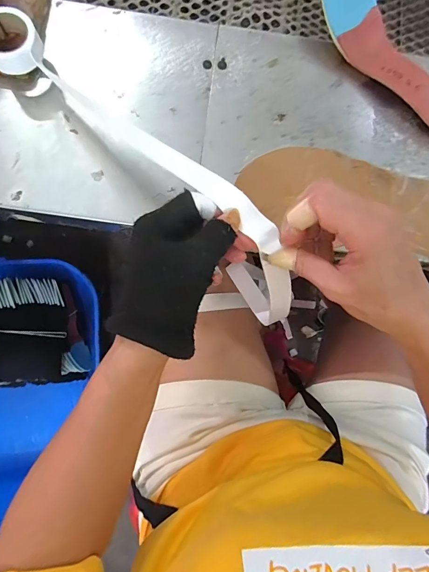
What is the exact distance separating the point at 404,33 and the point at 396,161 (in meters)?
0.182

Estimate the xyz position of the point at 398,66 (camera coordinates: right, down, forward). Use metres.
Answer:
(0.197, -0.236, 0.364)

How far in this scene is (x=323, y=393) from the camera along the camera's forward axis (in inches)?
19.37

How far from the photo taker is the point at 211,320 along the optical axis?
17.96 inches

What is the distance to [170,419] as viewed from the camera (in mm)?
433

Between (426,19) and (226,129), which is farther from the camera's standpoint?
(426,19)

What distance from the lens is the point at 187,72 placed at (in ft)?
1.196

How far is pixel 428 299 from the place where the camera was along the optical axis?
0.774ft

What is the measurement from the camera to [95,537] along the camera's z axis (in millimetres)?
266

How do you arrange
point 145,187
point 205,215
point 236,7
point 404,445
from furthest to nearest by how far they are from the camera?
1. point 404,445
2. point 236,7
3. point 145,187
4. point 205,215

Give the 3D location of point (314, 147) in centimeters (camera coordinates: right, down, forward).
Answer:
(10.5, -14.5, 36.1)

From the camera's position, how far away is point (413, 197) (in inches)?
14.08

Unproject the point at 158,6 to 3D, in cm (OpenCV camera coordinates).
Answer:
(-6.5, -32.3, 39.0)

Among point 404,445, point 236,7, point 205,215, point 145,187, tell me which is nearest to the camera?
point 205,215

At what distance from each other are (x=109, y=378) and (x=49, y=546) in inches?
4.68

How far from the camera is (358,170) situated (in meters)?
0.362

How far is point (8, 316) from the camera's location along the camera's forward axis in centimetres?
88.1

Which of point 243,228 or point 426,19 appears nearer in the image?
point 243,228

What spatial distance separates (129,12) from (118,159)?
17.4 cm

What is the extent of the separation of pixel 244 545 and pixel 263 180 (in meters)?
0.298

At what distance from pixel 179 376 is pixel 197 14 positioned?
0.435 m

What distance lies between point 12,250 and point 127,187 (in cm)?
85.7

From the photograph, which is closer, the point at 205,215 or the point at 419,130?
the point at 205,215
